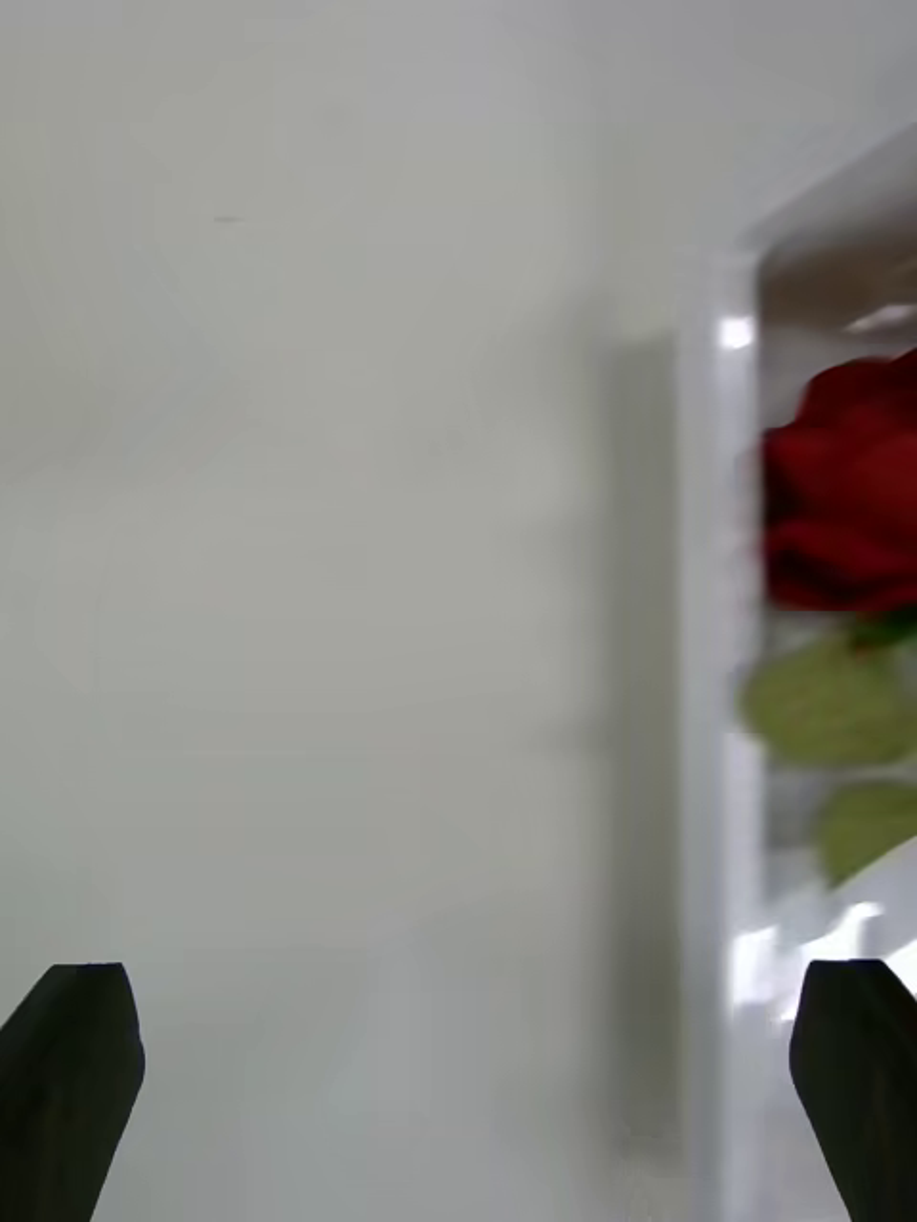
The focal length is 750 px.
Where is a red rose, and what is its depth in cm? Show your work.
Position in the image: (839, 499)
Edge pixels: (839, 367), (839, 610)
Size in the image = 610 - 367 = 243 px
Actual size ≈ 6.9 cm
Distance from the camera = focal length * actual size / size in the image = 750 * 6.9 / 243 = 21.3 cm
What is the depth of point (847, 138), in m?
0.24
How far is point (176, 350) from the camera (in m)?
0.23
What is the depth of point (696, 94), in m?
0.24
